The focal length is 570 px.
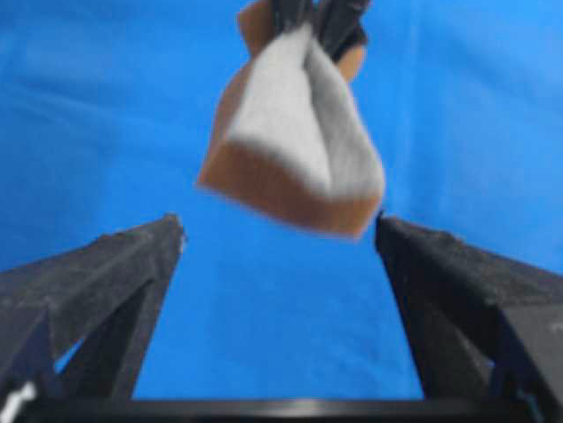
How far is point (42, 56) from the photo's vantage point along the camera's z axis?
1.182 ft

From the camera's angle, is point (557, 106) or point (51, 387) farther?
point (557, 106)

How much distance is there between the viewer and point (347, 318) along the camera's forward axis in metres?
0.32

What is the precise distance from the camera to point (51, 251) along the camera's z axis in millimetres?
303

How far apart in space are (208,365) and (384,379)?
96 mm

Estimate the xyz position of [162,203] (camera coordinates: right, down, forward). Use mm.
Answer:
(-69, -5, 330)

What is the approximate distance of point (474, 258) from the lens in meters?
0.12

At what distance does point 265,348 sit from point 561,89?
31.5 centimetres

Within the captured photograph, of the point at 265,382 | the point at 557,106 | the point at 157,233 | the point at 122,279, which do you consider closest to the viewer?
the point at 122,279

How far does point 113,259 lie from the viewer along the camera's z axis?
119mm

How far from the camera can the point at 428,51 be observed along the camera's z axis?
0.43 m

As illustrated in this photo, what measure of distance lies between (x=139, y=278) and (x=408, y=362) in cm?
22.0

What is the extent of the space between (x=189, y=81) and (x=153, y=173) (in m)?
0.08

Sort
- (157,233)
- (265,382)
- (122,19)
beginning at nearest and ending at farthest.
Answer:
(157,233)
(265,382)
(122,19)

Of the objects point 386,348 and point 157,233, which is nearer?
point 157,233

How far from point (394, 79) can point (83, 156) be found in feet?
0.73

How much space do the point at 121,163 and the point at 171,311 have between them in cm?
9.6

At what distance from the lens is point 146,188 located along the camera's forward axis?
33.2cm

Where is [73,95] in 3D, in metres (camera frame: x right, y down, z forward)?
(-0.131, -0.073, 0.351)

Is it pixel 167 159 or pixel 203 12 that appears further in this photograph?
pixel 203 12

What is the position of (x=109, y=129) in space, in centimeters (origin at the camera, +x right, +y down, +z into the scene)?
(-10.6, -5.1, 34.6)

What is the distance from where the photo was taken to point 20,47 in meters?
0.36

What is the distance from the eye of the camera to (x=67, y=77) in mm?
357
